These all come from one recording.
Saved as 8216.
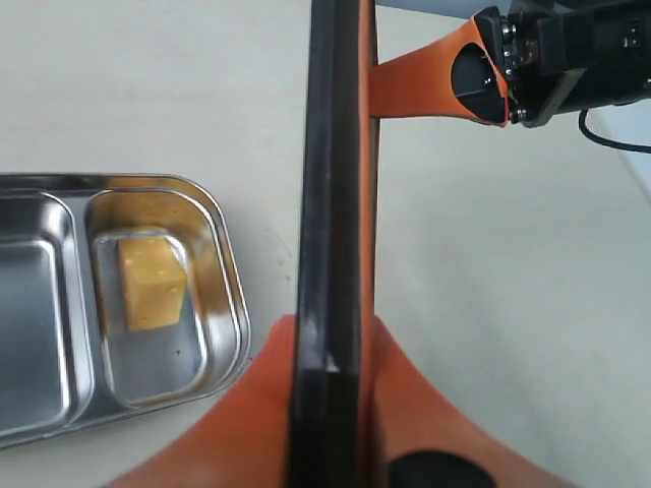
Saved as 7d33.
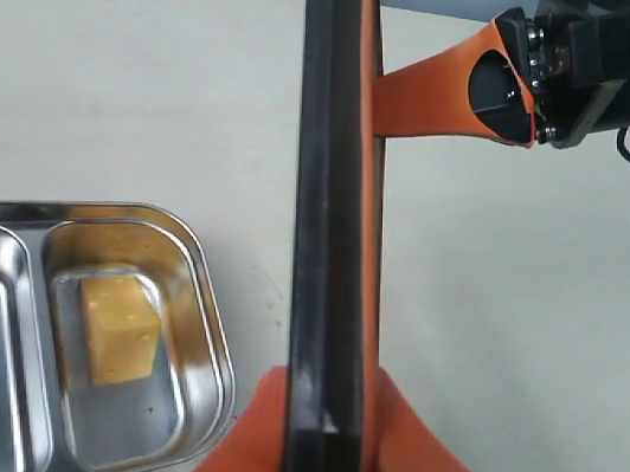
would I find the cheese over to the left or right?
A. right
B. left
B.
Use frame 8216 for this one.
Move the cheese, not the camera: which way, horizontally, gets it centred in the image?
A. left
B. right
B.
